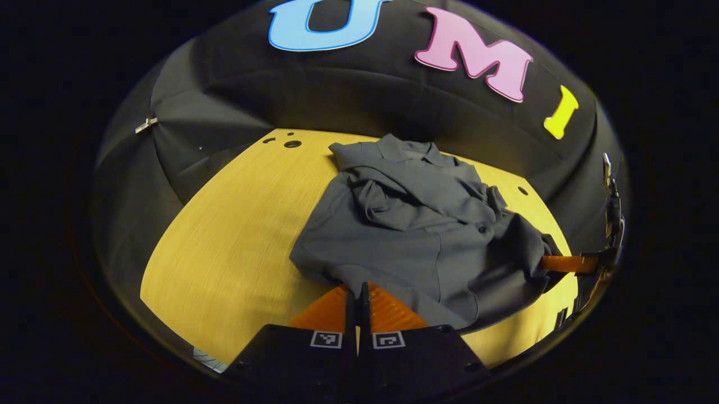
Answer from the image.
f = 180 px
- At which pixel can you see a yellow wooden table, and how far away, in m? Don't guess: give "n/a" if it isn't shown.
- x=224, y=240, 0.231 m
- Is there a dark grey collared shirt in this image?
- Yes.
